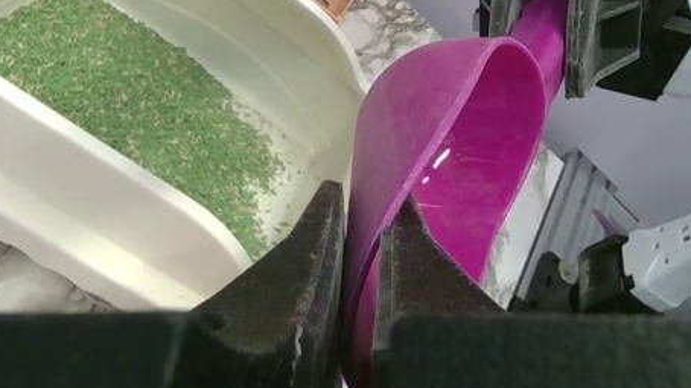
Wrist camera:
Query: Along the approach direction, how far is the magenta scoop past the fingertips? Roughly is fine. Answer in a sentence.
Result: The fingertips would draw even with the magenta scoop after a forward move of 1cm.
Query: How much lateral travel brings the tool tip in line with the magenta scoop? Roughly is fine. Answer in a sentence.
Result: The arm's lateral step to align the jaws with the magenta scoop is 2cm right.
